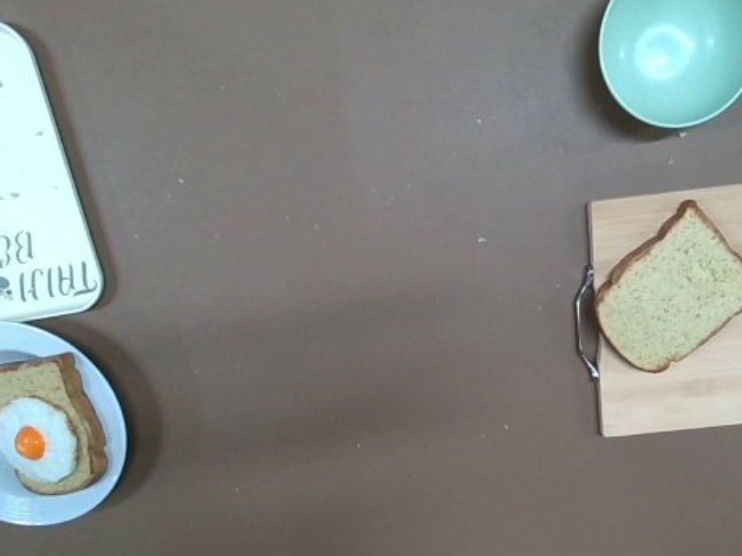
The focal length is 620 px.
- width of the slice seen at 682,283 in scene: 14.0 centimetres
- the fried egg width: 8.9 centimetres
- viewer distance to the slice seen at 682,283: 57.7 centimetres
